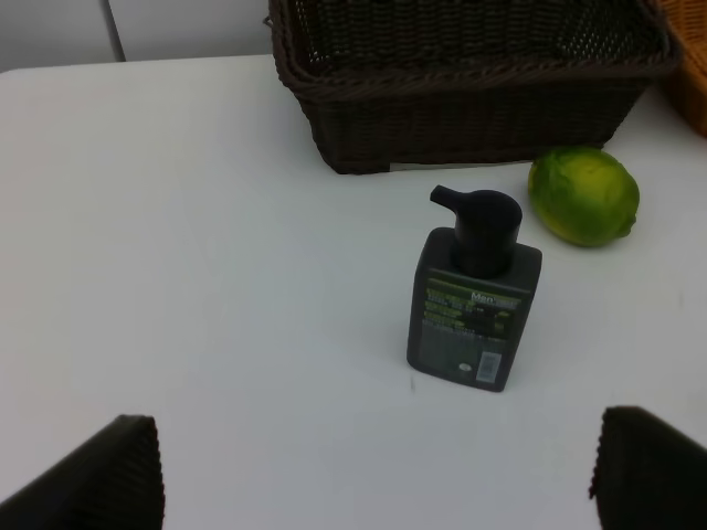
Does the dark bottle fit in 2 inches of space side to side?
Answer:
nope
Depth to the green citrus, please.
Answer:
18.1 inches
